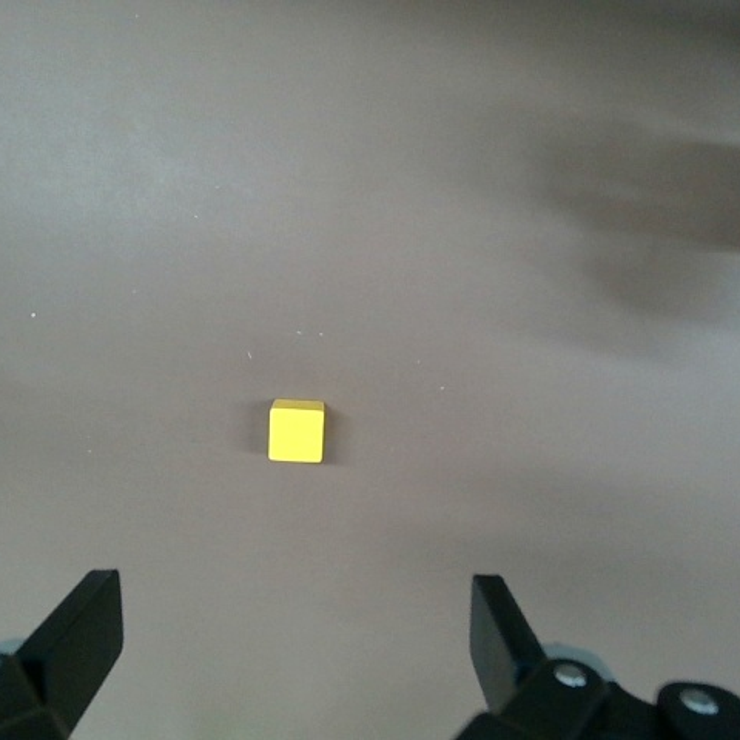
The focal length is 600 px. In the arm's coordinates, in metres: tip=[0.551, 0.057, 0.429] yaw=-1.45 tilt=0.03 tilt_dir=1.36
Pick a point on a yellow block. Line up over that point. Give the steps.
Yellow block: pixel (295, 420)
Spot straight below the gripper: (340, 386)
Error right in the image ≈ -0.041 m
Error up in the image ≈ -0.025 m
Image right, in the arm's axes = (cos(yaw), sin(yaw)) = (cos(-1.45), sin(-1.45)) = (0.121, -0.993)
Image up, in the arm's axes = (-sin(yaw), cos(yaw)) = (0.993, 0.121)
Move = error right · image right + error up · image up = -0.041 · (0.121, -0.993) + (-0.025) · (0.993, 0.121) = (-0.030, 0.038) m
Target = tip + move = (0.551, 0.057) + (-0.030, 0.038) = (0.521, 0.095) m
Length of the move = √((-0.030)² + 0.038²) = 0.048 m
Lined up to begin with (within 0.02 m)? 0.048 ≥ 0.02, so no
